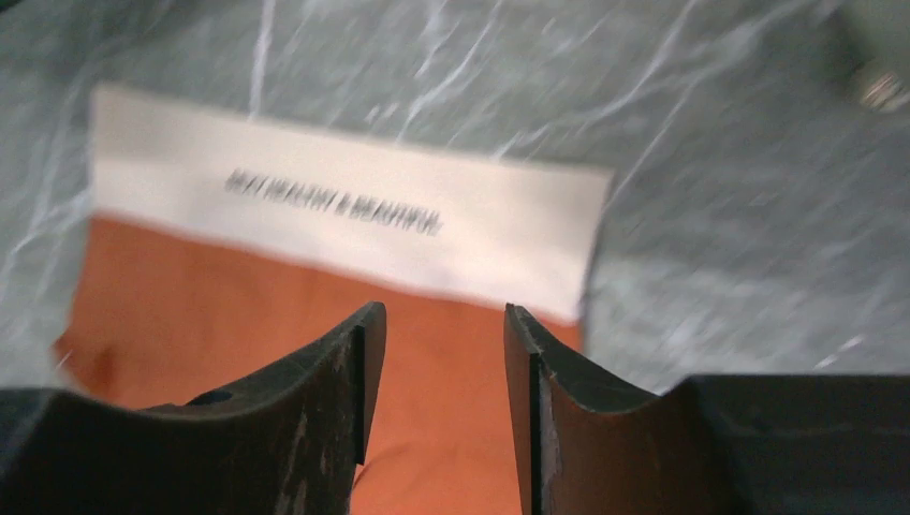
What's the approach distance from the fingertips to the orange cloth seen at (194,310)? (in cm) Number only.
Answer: 7.8
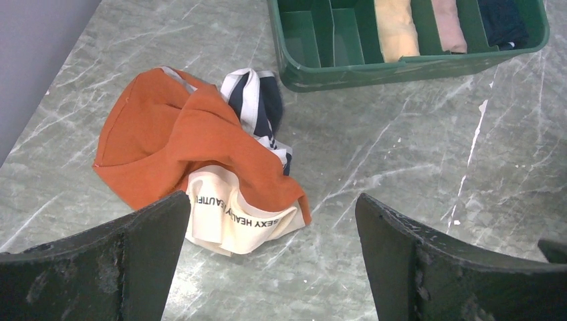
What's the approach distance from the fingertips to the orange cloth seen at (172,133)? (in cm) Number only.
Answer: 12.3
